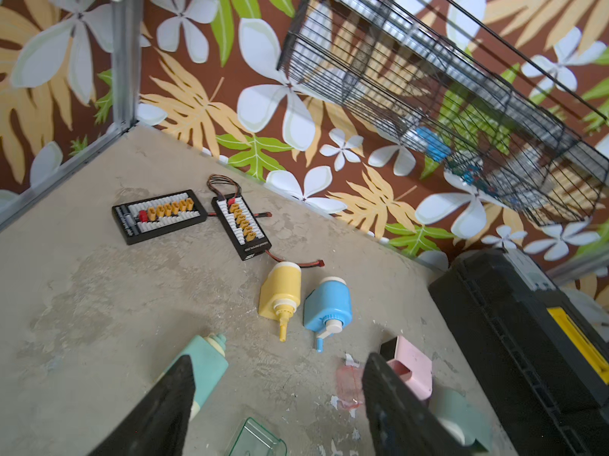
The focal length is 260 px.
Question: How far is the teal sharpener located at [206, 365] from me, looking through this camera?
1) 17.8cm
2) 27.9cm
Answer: 2

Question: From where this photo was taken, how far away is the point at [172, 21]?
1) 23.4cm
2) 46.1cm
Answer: 2

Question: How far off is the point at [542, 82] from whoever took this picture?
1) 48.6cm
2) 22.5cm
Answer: 1

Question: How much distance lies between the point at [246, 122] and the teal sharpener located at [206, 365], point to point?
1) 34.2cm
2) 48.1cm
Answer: 2

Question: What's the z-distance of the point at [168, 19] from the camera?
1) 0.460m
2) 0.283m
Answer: 1

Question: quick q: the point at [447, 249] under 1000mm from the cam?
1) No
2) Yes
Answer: 2

